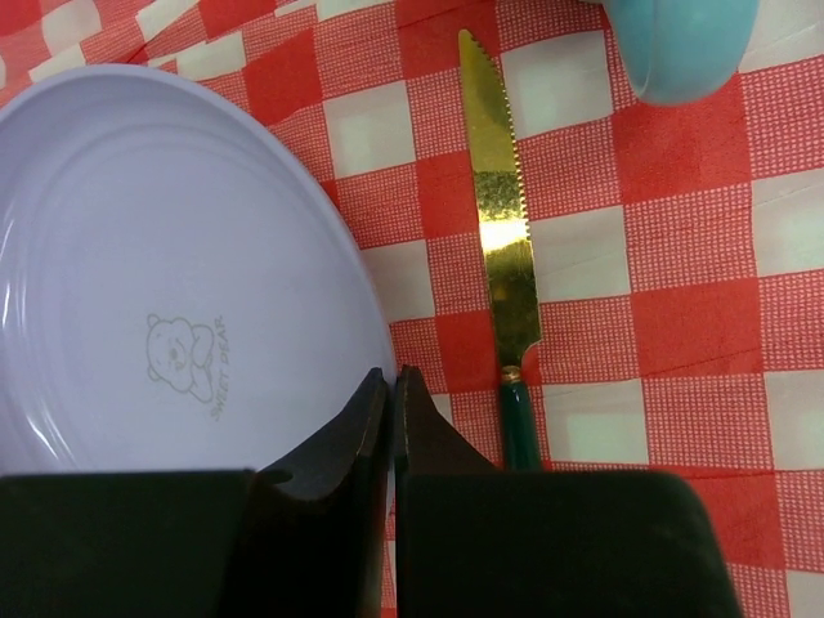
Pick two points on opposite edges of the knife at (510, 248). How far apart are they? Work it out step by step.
Actual span ≈ 1.6 cm
Opposite edges: (482, 251), (531, 246)
Apparent span = √((531 - 482)² + (251 - 246)²) = 49 px
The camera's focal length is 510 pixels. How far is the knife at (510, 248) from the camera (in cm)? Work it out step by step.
Distance = focal length × actual span / apparent span = 510 × 1.6 / 49 = 16.7 cm
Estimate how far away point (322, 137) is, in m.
0.184
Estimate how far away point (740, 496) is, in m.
0.146
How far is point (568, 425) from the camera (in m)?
0.165
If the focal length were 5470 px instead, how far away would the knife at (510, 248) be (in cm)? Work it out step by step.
Distance = focal length × actual span / apparent span = 5470 × 1.6 / 49 = 178.6 cm
